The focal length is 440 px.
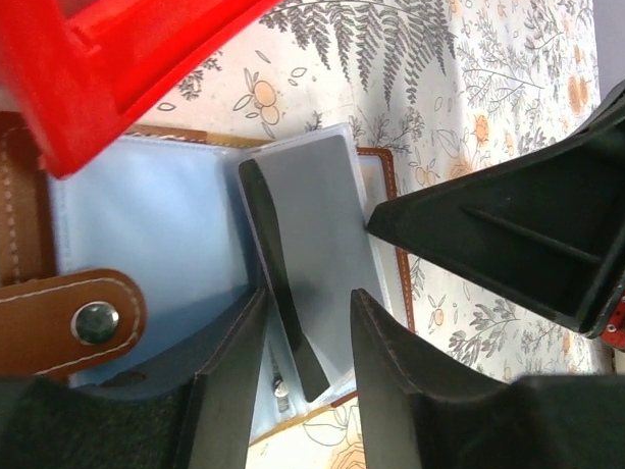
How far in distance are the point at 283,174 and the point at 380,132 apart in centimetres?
8.1

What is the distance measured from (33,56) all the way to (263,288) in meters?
0.09

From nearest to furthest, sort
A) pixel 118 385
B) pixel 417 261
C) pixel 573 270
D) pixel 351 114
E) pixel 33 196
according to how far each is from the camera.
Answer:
pixel 118 385, pixel 33 196, pixel 573 270, pixel 351 114, pixel 417 261

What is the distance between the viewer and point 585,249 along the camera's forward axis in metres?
0.15

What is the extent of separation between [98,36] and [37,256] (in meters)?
0.05

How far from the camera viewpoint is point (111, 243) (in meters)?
0.11

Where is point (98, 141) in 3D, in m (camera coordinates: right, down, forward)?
(-0.043, -0.019, 0.088)

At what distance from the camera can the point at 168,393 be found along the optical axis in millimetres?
61

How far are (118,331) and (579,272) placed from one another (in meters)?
0.14

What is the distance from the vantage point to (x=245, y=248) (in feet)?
0.47

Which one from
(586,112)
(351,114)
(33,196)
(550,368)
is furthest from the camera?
(586,112)

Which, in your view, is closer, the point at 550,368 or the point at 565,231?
the point at 565,231

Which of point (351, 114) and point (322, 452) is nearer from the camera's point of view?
point (322, 452)

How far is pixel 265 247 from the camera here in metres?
0.14

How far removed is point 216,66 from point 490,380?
128 millimetres

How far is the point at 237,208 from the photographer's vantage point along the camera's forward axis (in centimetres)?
14.0

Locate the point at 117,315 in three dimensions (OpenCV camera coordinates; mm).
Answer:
(-45, 19, 101)

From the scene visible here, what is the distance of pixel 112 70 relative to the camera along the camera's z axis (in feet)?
0.28

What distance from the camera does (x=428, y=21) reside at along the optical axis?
0.820 ft

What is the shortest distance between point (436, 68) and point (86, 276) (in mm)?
224

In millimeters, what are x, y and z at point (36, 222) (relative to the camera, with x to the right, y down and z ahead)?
(-64, -3, 101)

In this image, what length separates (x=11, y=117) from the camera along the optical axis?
0.326 ft

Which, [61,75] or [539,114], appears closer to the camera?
[61,75]
